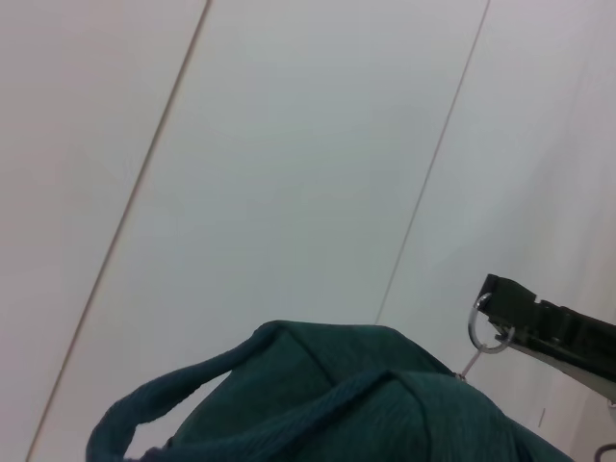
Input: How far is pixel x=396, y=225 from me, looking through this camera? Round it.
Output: I'd estimate 69cm.
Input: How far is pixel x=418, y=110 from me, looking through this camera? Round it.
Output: I'd estimate 67cm.
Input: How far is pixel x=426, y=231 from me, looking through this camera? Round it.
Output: I'd estimate 74cm.
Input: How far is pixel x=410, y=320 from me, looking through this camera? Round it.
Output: I'd estimate 76cm.
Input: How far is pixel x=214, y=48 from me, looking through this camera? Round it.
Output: I'd estimate 45cm.
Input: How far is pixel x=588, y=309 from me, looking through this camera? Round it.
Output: I'd estimate 133cm.
